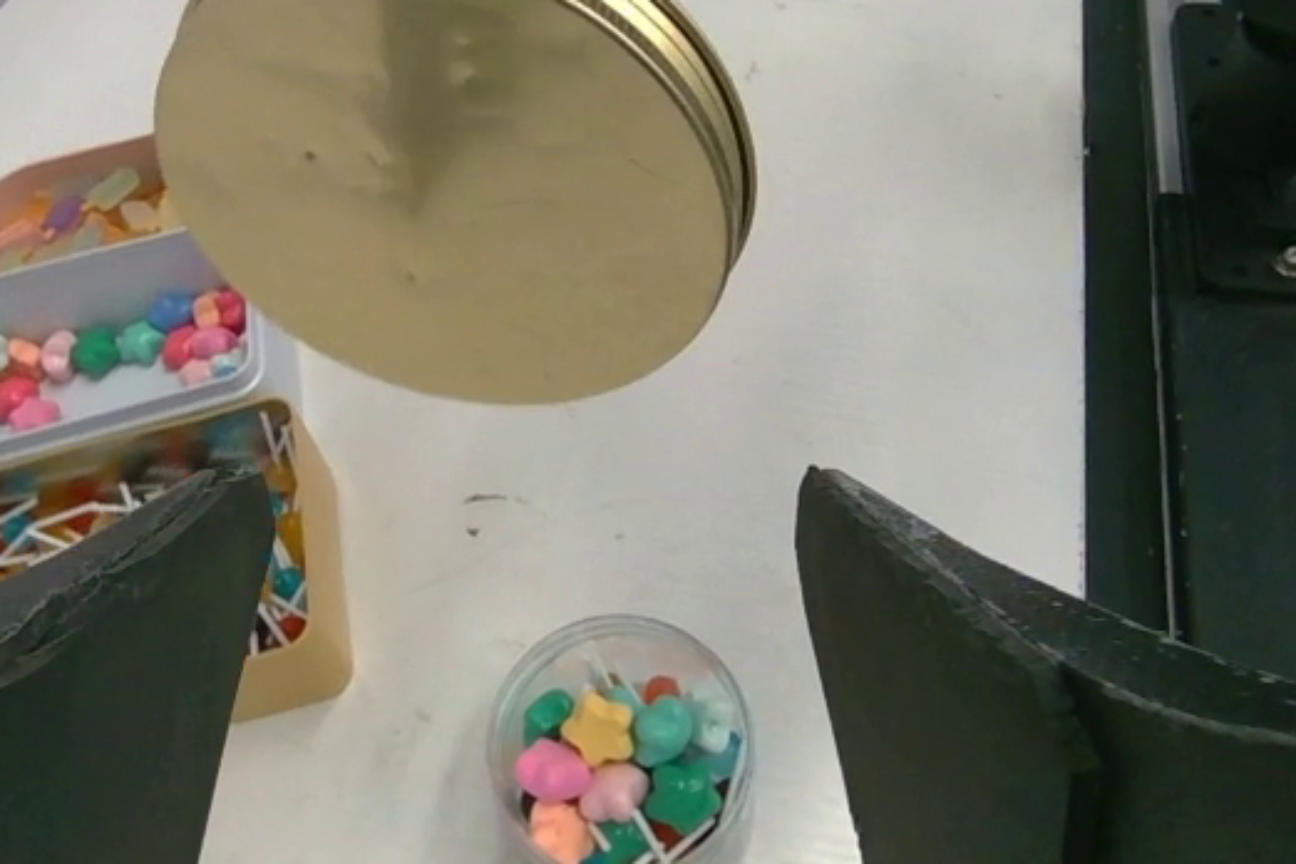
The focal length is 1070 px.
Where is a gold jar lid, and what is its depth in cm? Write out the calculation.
Pixel: (458, 172)
Endpoints: (170, 55), (743, 243)
Span in the image = sqrt((743 - 170)**2 + (243 - 55)**2) = 603 px
Real span ~ 7.8 cm
Depth = focal length * real span / span in the image = 1070 * 7.8 / 603 = 13.8 cm
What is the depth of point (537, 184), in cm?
13.9
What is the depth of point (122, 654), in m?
0.099
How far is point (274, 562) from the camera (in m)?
0.434
